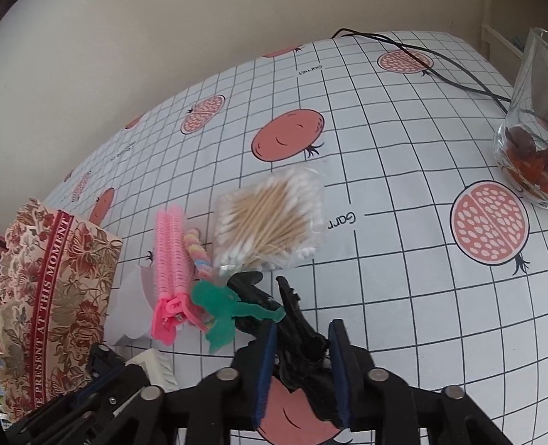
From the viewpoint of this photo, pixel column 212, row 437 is 4.3 cm away.
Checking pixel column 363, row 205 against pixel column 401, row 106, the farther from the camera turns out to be pixel column 401, row 106.
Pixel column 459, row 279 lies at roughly 12.1 cm from the camera.
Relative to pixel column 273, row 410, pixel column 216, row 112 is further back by 16.7 cm.
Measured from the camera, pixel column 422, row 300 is 12.6 cm away.
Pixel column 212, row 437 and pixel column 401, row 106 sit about 25.9 cm from each other.
